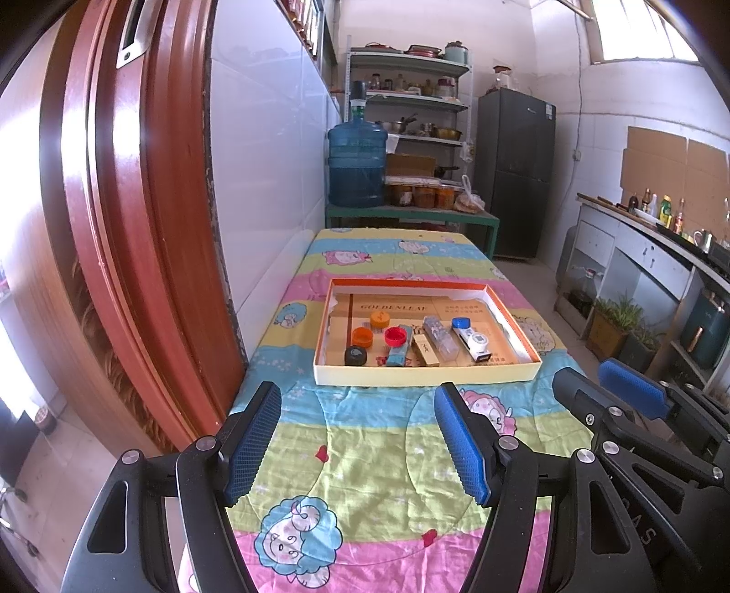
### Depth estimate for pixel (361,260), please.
About 67 cm

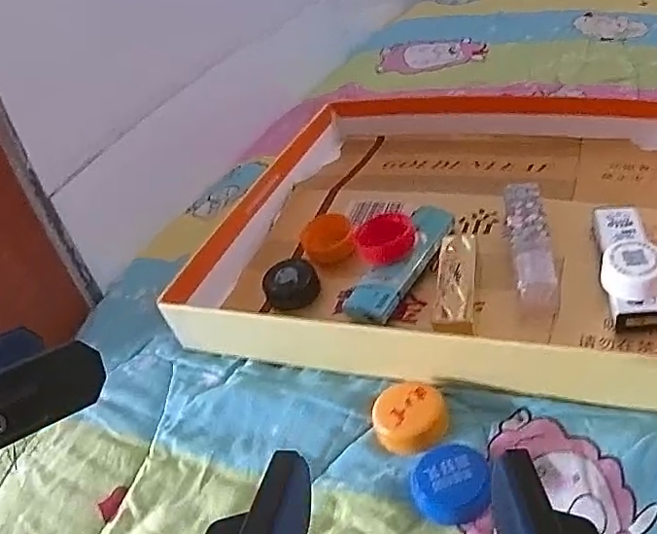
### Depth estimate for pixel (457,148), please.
About 41 cm

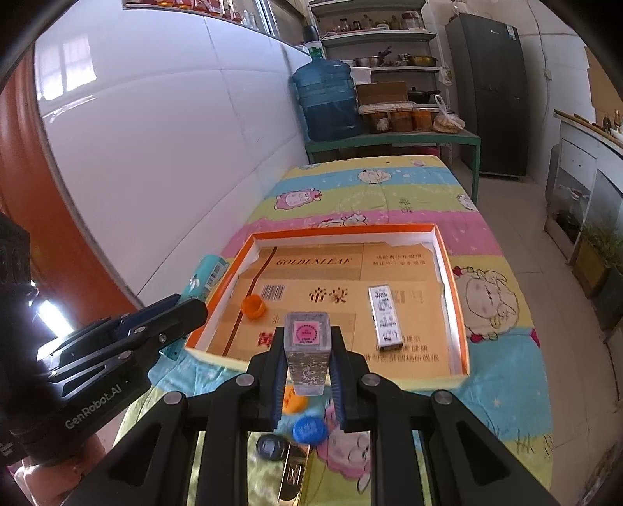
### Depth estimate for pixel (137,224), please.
About 27 cm

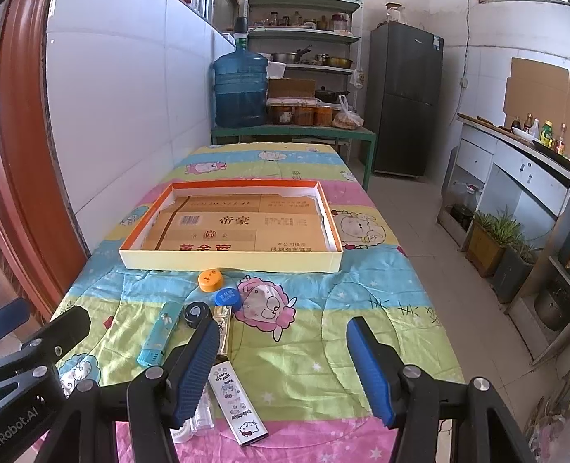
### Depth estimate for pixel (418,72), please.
About 164 cm

